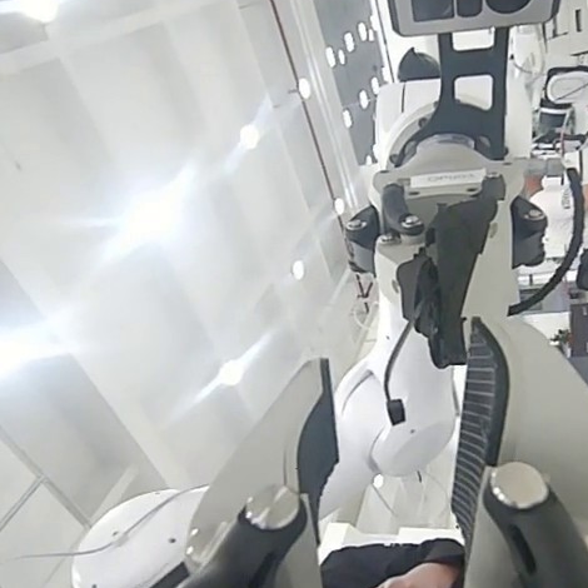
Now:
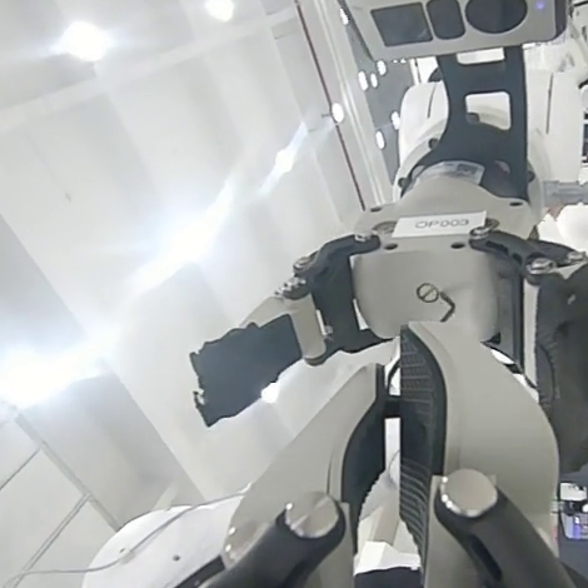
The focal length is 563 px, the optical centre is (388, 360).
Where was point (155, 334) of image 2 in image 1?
[114, 314]
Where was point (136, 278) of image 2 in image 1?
[94, 254]
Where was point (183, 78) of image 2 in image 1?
[142, 45]
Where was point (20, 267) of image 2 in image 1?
out of view
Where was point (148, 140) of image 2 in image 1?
[105, 109]
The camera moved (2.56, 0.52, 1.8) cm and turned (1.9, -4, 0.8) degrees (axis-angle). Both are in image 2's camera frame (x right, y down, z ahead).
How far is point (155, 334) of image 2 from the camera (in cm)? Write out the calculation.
In image 1: (114, 314)
Lens distortion: small
With the camera's turn undone = (114, 314) rotated by (-1.9, 4, -0.8) degrees = (161, 337)
Parallax in x = 161 − 155 = 6 px, too small to triangulate
Estimated depth ≈ 382.3 cm
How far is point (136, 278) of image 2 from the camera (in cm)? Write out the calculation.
In image 1: (94, 254)
Lens distortion: small
With the camera's turn undone = (94, 254) rotated by (-1.9, 4, -0.8) degrees = (143, 280)
Parallax in x = 143 − 136 = 7 px, too small to triangulate
Estimated depth ≈ 371.1 cm
